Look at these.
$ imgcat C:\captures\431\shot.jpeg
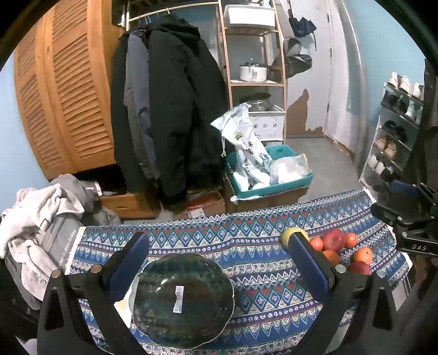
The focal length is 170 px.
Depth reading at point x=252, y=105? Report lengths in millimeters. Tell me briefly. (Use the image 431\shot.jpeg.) 836 mm or so.
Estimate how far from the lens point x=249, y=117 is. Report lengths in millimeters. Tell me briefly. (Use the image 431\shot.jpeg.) It's about 756 mm away.
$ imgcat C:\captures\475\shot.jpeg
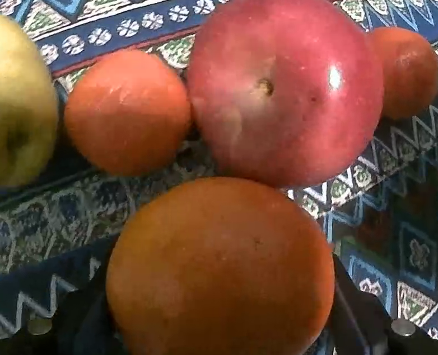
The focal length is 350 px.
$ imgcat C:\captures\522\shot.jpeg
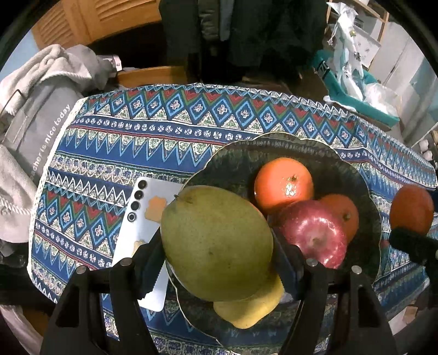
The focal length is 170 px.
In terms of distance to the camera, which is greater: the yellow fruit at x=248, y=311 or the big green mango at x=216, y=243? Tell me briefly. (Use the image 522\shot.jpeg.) My answer is the yellow fruit.
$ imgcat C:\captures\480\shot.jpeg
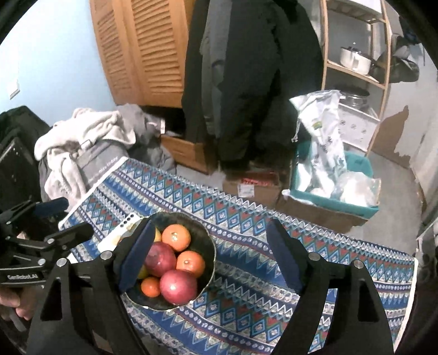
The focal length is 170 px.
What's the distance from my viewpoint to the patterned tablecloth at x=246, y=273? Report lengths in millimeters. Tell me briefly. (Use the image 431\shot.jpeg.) Depth: 346 mm.
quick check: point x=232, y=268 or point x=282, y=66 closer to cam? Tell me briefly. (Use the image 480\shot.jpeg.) Point x=232, y=268 is nearer the lens.
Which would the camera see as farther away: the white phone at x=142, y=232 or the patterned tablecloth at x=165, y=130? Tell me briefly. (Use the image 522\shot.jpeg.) The patterned tablecloth is farther.
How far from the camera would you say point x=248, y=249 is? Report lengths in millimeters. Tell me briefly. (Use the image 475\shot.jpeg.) Point x=248, y=249 sits about 78 mm away.
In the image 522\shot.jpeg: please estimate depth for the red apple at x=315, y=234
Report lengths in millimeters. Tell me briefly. 102 mm.
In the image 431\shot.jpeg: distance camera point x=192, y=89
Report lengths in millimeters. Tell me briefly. Maybe 543 mm.
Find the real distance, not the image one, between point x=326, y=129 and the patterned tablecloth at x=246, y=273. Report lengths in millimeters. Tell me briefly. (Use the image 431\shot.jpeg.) Around 1997 mm.
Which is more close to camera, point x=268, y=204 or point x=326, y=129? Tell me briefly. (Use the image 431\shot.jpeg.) Point x=268, y=204.
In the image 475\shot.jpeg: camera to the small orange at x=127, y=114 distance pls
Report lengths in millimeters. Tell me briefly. Somewhere near 107 mm.
